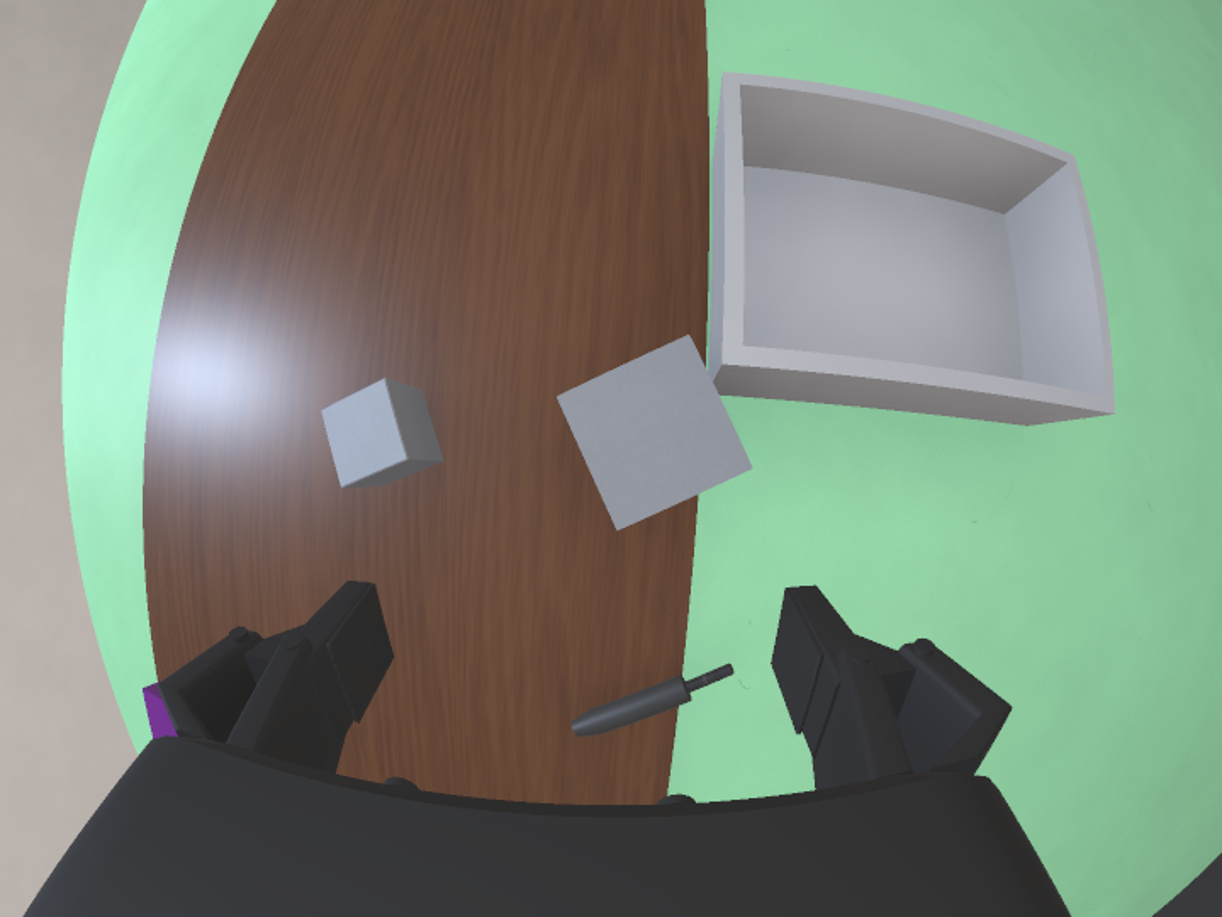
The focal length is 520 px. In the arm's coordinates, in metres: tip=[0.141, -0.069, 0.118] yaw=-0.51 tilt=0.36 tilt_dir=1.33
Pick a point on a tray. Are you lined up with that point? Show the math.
Tray: pixel (900, 260)
Spot straight below the gripper: (589, 609)
Error right in the picture: about 0.095 m
Error up in the picture: about 0.102 m
Picture right, in the arm's axes = (cos(yaw), sin(yaw)) = (cos(-0.51), sin(-0.51)) = (0.873, -0.488)
Picture up, in the arm's axes = (-sin(yaw), cos(yaw)) = (0.488, 0.873)
Move = error right * picture right + error up * picture up = 0.095 * (0.873, -0.488) + 0.102 * (0.488, 0.873) = (0.133, 0.043) m
Goal = tip + move = (0.141, -0.069) + (0.133, 0.043) = (0.274, -0.026) m
Distance to move = sqrt(0.133^2 + 0.043^2) = 0.140 m
Lined up (within 0.02 m)? 0.140 >= 0.02, so no
